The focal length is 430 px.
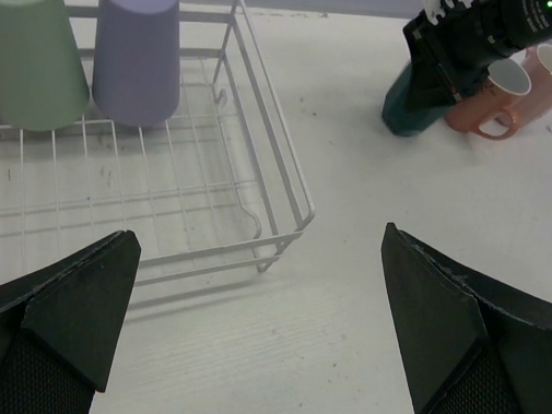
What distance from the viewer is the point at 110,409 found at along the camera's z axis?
34.4cm

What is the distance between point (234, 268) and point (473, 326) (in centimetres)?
35.9

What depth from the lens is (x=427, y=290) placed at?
0.10 metres

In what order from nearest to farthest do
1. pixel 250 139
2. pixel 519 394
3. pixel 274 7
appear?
1. pixel 519 394
2. pixel 250 139
3. pixel 274 7

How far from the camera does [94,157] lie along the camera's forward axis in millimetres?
441

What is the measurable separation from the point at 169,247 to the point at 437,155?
0.39 meters

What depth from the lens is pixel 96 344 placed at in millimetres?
120

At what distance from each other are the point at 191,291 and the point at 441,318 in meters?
0.34

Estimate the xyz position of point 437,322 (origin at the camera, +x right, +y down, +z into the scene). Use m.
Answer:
(0.037, 0.026, 0.097)

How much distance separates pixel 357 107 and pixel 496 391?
55.1 centimetres

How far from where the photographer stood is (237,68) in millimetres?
559

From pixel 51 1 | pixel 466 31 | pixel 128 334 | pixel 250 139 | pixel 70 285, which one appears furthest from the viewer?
pixel 250 139

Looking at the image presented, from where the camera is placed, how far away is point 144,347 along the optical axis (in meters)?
0.37

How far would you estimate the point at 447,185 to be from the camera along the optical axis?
22.41 inches

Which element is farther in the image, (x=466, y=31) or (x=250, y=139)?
(x=250, y=139)

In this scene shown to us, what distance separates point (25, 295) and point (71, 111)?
346 millimetres

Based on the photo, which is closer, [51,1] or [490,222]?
[51,1]

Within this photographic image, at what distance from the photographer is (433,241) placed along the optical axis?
517mm

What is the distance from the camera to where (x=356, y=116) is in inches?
22.88

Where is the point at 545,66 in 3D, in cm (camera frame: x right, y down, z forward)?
(40.1, -20.9, 61.6)

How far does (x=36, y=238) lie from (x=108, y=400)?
0.514 feet

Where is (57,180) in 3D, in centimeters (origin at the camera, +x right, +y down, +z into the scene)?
(-21.4, -2.6, 41.6)

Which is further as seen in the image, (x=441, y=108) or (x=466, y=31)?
(x=441, y=108)
